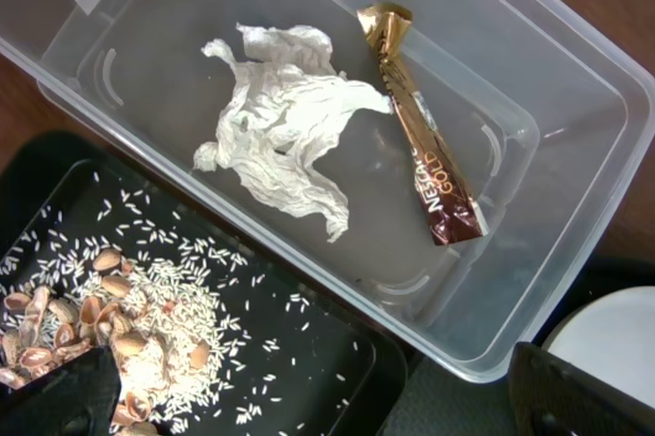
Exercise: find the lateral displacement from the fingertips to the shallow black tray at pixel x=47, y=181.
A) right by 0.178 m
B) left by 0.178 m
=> B
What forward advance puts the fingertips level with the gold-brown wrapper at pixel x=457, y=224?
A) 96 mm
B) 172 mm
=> B
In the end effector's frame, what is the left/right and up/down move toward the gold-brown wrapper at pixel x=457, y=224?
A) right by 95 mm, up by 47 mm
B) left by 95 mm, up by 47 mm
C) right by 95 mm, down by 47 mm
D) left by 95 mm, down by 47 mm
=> C
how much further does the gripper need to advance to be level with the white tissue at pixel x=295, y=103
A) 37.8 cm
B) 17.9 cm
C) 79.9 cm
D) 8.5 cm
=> B
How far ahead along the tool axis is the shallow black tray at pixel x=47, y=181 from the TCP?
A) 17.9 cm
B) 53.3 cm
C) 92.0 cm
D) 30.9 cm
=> A
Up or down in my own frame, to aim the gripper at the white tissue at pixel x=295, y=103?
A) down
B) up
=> B
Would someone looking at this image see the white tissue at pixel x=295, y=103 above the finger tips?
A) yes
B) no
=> A
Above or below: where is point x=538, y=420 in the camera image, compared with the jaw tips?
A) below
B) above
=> A
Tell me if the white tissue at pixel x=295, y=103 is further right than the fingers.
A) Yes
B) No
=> B
